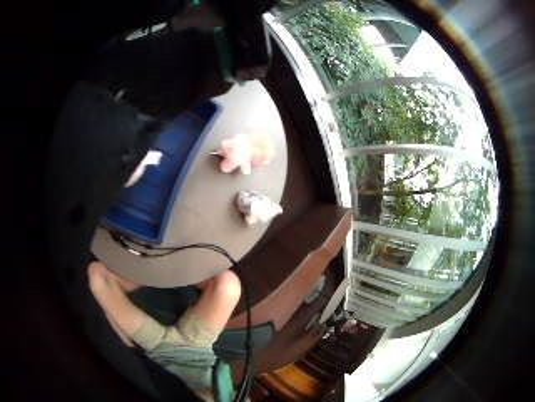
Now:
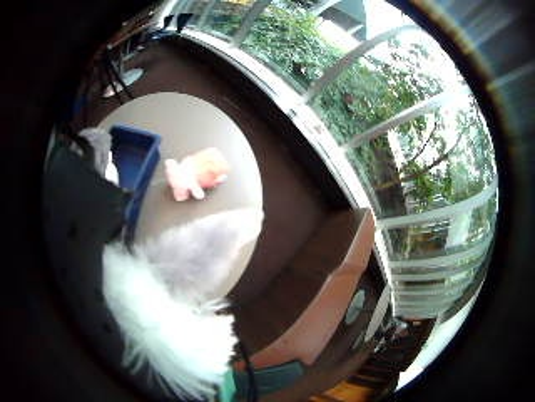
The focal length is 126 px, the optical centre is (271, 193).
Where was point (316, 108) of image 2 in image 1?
[334, 105]
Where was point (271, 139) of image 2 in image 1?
[286, 122]
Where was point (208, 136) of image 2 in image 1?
[253, 114]
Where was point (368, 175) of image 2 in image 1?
[357, 178]
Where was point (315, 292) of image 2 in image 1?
[297, 264]
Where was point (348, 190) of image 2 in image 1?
[338, 188]
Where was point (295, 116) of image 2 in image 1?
[315, 107]
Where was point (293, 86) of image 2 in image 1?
[321, 77]
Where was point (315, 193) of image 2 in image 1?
[309, 182]
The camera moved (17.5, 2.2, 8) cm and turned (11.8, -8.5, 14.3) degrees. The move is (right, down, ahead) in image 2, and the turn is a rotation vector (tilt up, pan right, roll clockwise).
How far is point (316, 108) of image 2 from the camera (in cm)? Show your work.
In image 1: (334, 105)
Lens distortion: too large to triangulate
Depth ~ 108.2 cm
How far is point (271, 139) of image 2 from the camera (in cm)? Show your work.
In image 1: (286, 122)
Lens distortion: too large to triangulate
Depth ~ 118.7 cm
